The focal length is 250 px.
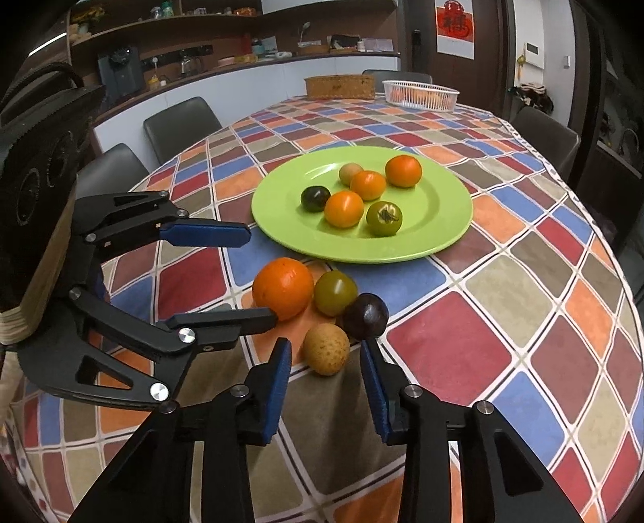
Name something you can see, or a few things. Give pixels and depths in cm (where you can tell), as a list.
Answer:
- green tomato (335, 292): 14.5 cm
- white mesh basket (421, 94)
- dark plum (366, 316): 13.4 cm
- green plate (438, 209): 20.7 cm
- woven box (340, 86): 69.9 cm
- tan fruit (326, 349): 12.2 cm

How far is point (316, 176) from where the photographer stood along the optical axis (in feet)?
0.90

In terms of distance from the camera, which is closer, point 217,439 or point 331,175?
point 217,439

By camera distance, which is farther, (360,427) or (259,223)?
(259,223)

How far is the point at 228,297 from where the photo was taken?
0.18 metres

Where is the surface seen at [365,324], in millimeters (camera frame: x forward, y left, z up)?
(133, -22, -26)

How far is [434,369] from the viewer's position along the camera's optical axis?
128 millimetres

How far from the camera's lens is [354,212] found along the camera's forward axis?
195 mm

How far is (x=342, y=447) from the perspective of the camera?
105mm

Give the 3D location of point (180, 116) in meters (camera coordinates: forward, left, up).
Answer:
(0.795, 0.653, 0.724)

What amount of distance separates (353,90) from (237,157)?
0.61 m

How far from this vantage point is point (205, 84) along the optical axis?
89.5 cm

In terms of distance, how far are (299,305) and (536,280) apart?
199 mm

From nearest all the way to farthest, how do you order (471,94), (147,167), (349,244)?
(349,244) → (147,167) → (471,94)

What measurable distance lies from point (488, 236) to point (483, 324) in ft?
0.33

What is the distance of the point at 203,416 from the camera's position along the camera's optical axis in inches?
2.65

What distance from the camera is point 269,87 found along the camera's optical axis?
136.6cm

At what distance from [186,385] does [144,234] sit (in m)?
0.10
